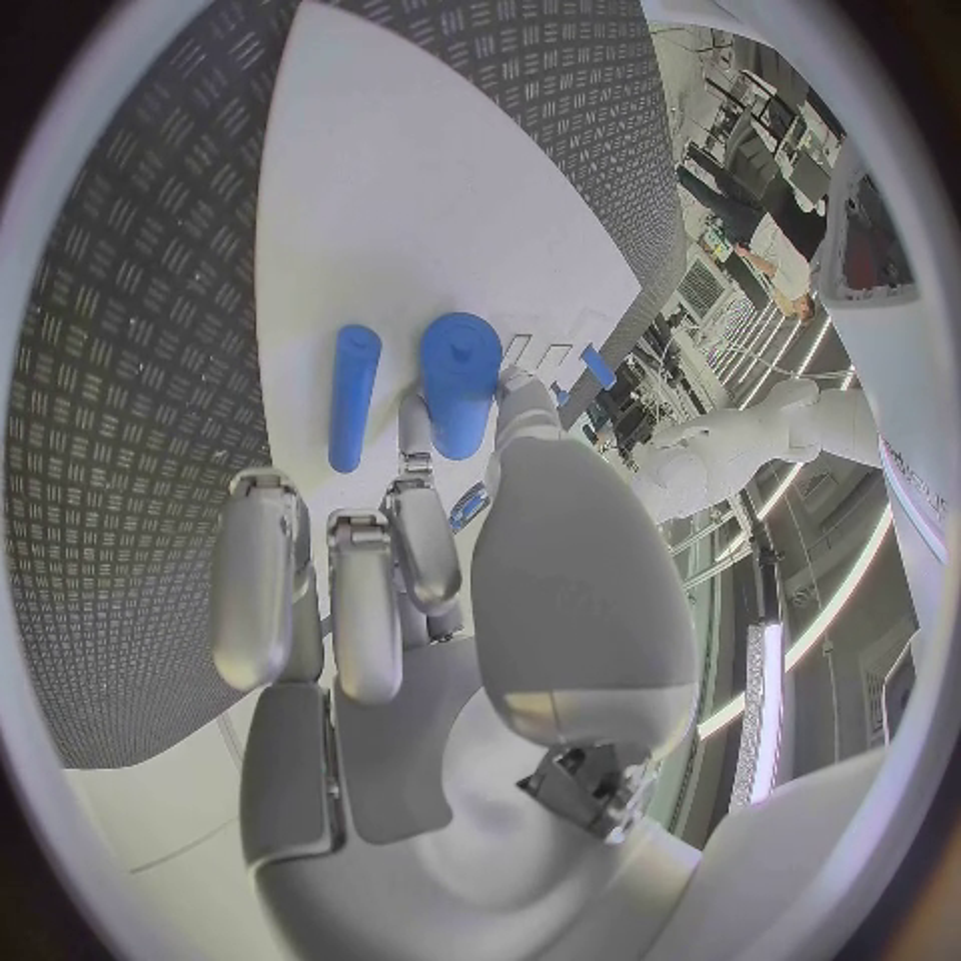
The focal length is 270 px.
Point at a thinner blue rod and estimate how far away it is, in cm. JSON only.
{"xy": [355, 395], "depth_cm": 8.1}
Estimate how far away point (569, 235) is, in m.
0.120
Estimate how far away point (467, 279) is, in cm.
10.0
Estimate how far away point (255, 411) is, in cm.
7.3
